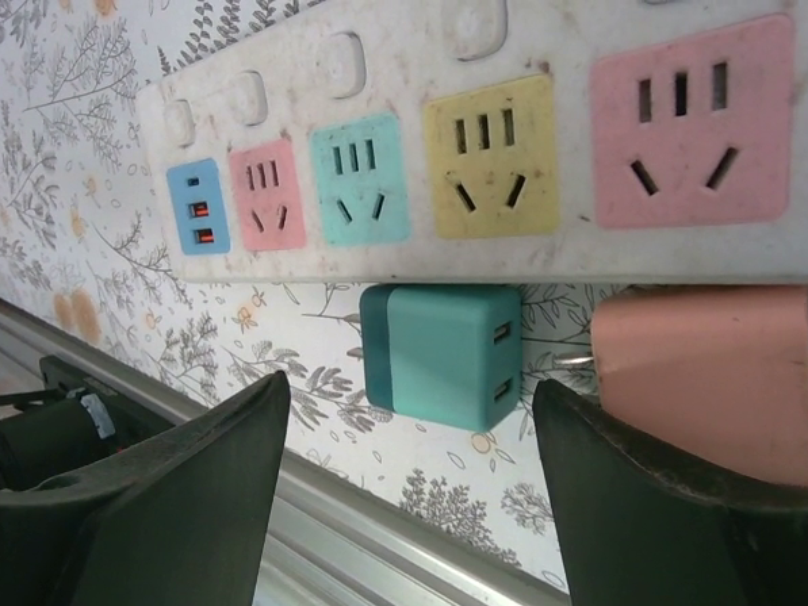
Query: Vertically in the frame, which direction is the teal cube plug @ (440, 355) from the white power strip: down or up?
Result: down
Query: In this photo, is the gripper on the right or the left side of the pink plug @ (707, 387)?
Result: left
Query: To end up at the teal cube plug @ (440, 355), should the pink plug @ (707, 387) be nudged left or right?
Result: left
